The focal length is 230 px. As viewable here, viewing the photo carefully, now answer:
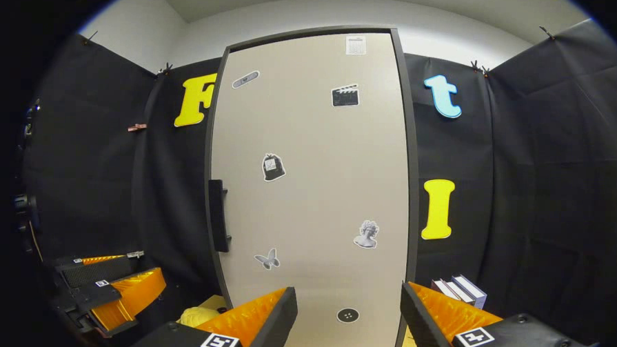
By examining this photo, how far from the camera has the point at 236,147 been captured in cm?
40.1

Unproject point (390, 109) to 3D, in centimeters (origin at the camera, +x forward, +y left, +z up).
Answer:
(33.7, -13.3, 12.4)

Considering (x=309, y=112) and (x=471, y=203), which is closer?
(x=309, y=112)

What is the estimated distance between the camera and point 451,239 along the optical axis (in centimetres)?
95.4

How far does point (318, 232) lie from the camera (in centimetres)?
36.0

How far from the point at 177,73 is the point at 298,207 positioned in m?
1.145

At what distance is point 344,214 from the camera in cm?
35.1

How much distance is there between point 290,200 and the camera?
1.223 feet

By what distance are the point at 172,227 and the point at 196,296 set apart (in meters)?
0.399

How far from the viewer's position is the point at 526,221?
0.583m

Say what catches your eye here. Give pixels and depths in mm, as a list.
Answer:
- tall beige cabinet (313, 197): 364 mm
- black vertical handle (217, 206): 390 mm

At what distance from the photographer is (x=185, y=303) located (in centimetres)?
82.1

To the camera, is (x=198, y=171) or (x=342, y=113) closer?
(x=342, y=113)

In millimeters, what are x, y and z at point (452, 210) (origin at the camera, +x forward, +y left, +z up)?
(961, -746, -209)

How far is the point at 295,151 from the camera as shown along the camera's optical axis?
0.374m

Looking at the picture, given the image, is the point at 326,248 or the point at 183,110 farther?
the point at 183,110

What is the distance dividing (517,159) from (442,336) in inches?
44.95

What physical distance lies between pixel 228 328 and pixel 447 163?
1194 millimetres
